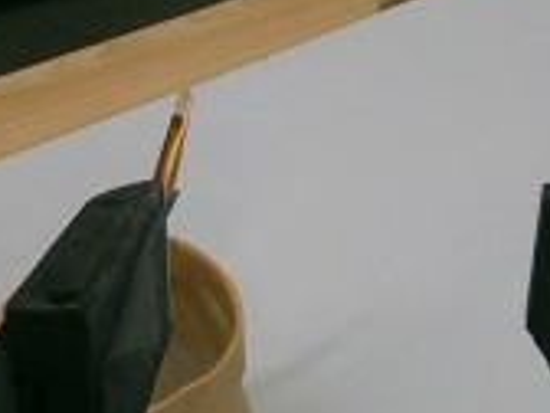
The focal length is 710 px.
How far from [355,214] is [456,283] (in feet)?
0.201

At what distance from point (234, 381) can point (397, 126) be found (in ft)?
0.745

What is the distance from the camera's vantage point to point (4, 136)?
1.387 ft

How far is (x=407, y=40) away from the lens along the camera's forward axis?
0.469 meters

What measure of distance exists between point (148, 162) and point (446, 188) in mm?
158

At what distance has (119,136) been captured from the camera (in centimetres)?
39.4

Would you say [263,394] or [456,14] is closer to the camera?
[263,394]

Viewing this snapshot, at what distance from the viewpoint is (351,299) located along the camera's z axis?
0.322 m

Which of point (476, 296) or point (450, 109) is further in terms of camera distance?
point (450, 109)

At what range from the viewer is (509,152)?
15.58 inches

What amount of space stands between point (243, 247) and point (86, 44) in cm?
145.4

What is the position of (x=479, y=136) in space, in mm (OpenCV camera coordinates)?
(117, -40, 405)

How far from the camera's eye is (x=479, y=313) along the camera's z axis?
1.049 feet

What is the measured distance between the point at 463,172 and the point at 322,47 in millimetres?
134

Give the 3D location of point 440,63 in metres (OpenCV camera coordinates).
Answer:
(0.105, -0.091, 0.453)

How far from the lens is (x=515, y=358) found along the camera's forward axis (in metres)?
0.303

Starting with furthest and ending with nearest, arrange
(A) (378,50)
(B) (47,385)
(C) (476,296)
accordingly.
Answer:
(A) (378,50) > (C) (476,296) > (B) (47,385)

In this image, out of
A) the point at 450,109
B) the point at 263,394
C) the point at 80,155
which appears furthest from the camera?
the point at 450,109

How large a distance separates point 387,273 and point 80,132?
0.186 m

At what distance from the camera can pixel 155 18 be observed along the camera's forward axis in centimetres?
175.7

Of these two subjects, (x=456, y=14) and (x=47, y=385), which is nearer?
(x=47, y=385)

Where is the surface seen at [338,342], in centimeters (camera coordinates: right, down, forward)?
(2.7, 5.8, 30.6)

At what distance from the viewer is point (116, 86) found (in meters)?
0.460
